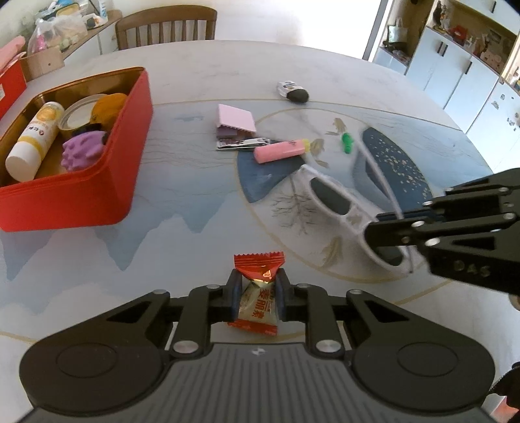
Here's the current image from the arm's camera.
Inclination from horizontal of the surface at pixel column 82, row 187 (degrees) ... 90
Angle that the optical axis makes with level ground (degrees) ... 55
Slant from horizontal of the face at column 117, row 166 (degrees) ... 90
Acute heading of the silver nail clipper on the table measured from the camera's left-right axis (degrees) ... 4
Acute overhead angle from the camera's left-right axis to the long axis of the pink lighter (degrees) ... 23
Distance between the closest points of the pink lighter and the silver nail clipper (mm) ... 10
